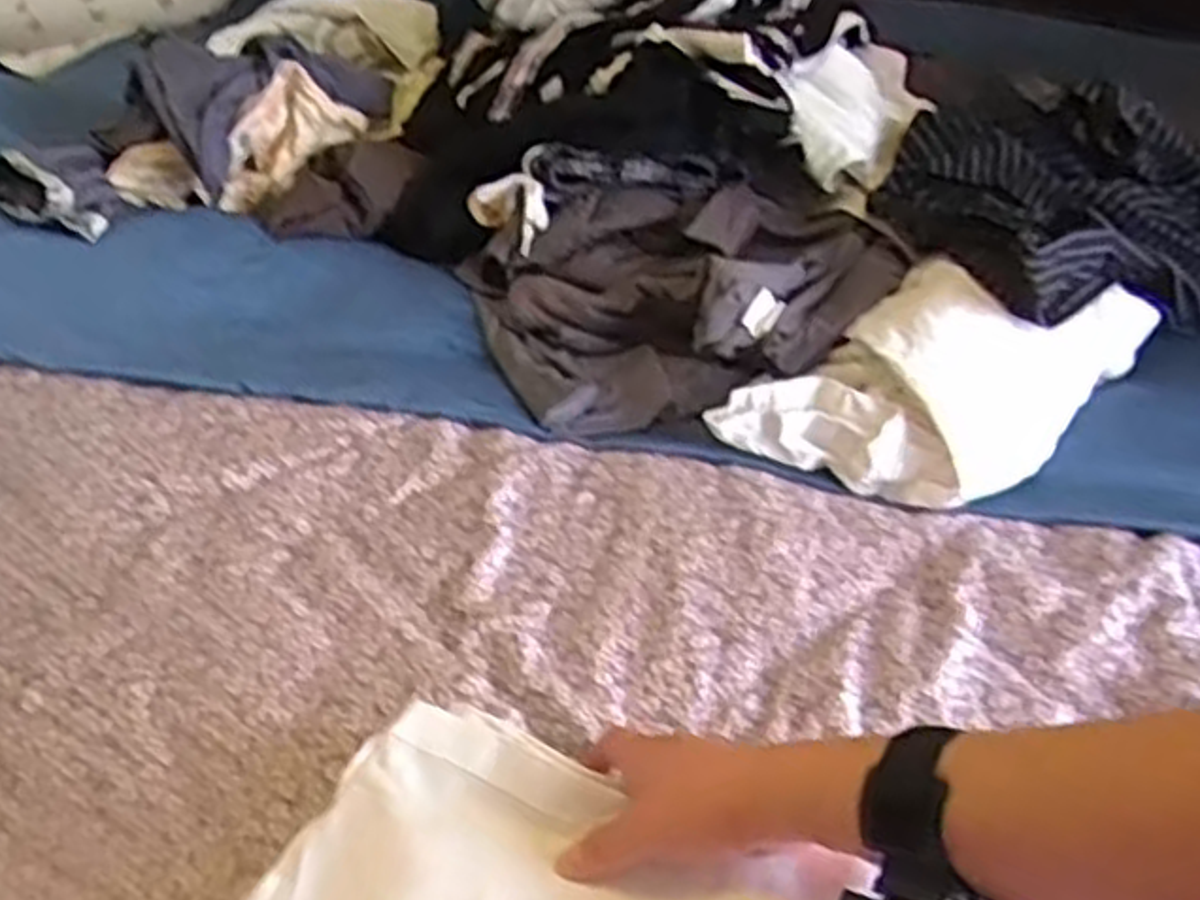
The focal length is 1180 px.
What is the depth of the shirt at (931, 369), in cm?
86.7
